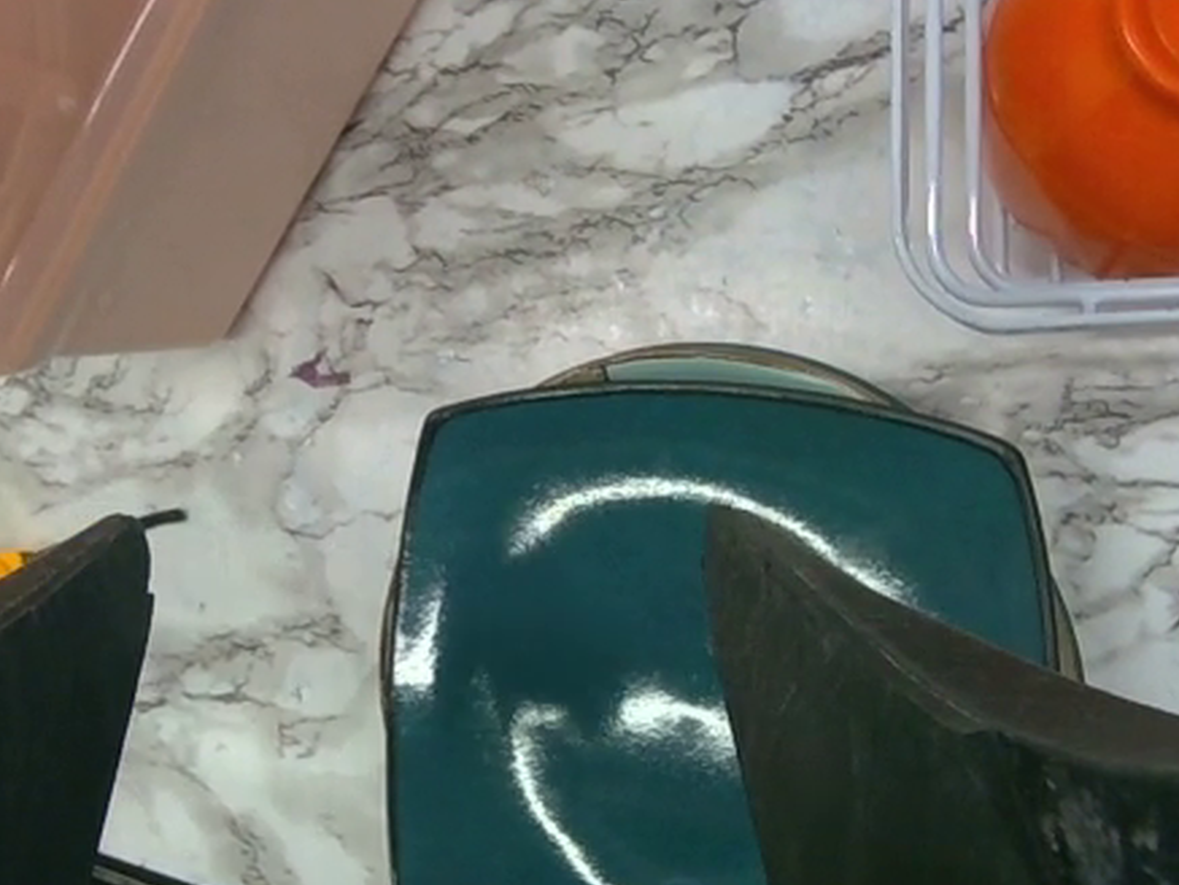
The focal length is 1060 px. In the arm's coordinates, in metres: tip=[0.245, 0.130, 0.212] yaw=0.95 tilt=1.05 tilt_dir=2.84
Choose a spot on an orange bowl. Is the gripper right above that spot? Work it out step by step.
Orange bowl: at (1156, 12)
Going straight down, the gripper lands at: (766, 512)
Error right in the image ≈ 0.102 m
Error up in the image ≈ 0.100 m
Image right, in the arm's axes = (cos(yaw), sin(yaw)) = (cos(0.95), sin(0.95)) = (0.582, 0.813)
Image up, in the arm's axes = (-sin(yaw), cos(yaw)) = (-0.813, 0.582)
Move = error right × image right + error up × image up = 0.102 × (0.582, 0.813) + 0.100 × (-0.813, 0.582) = (-0.022, 0.141) m
Target = tip + move = (0.245, 0.130) + (-0.022, 0.141) = (0.223, 0.271) m
Length of the move = √((-0.022)² + 0.141²) = 0.143 m
Lined up (within 0.02 m)? 0.143 ≥ 0.02, so no
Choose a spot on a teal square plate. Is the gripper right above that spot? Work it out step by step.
Teal square plate: at (576, 851)
Going straight down, the gripper lands at: (766, 512)
Error right in the image ≈ -0.051 m
Error up in the image ≈ -0.098 m
Image right, in the arm's axes = (cos(yaw), sin(yaw)) = (cos(0.95), sin(0.95)) = (0.582, 0.813)
Image up, in the arm's axes = (-sin(yaw), cos(yaw)) = (-0.813, 0.582)
Move = error right × image right + error up × image up = -0.051 × (0.582, 0.813) + (-0.098) × (-0.813, 0.582) = (0.050, -0.098) m
Target = tip + move = (0.245, 0.130) + (0.050, -0.098) = (0.295, 0.032) m
Length of the move = √(0.050² + (-0.098)²) = 0.110 m
Lined up (within 0.02 m)? 0.110 ≥ 0.02, so no
